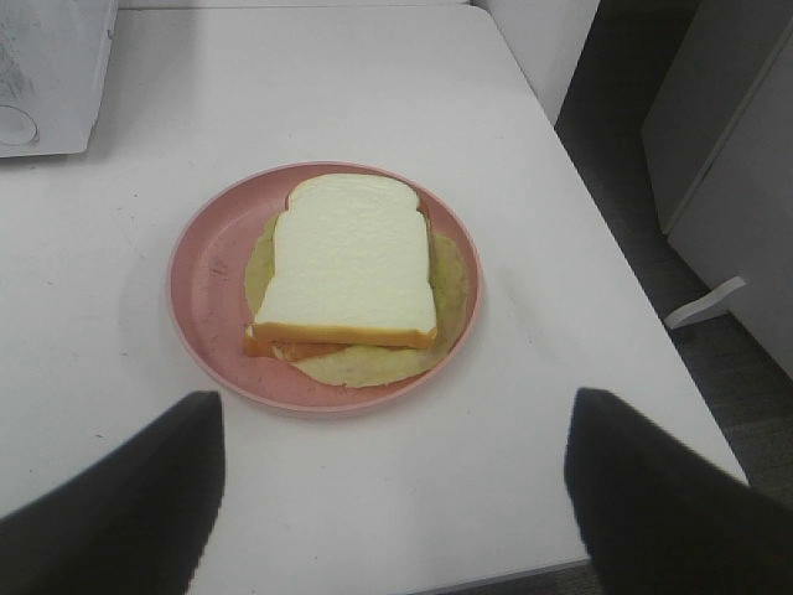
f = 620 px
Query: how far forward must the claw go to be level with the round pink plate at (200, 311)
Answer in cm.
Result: Approx. 27.4 cm.
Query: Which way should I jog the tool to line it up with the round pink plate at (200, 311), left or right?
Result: Left.
